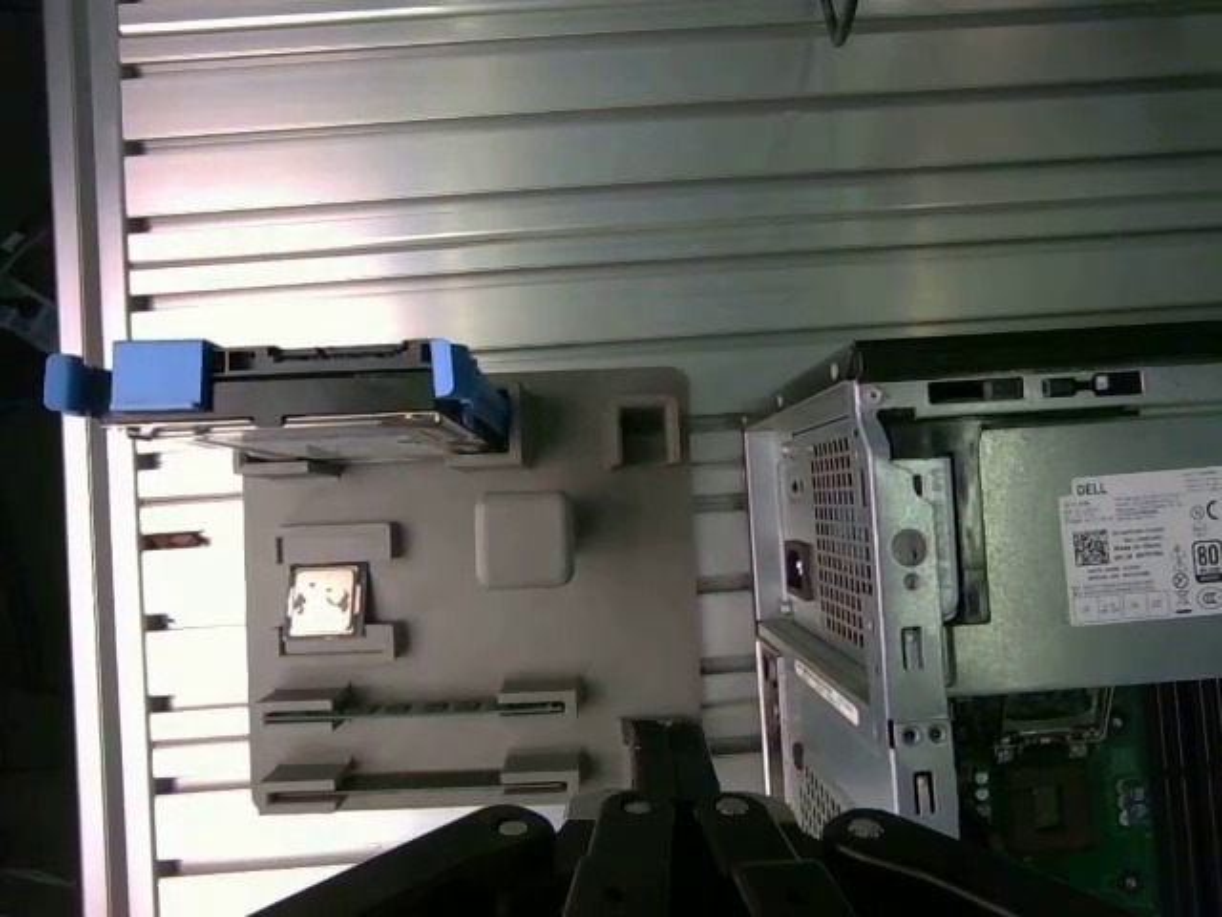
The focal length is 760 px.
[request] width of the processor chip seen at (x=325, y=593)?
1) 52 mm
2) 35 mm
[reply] 2
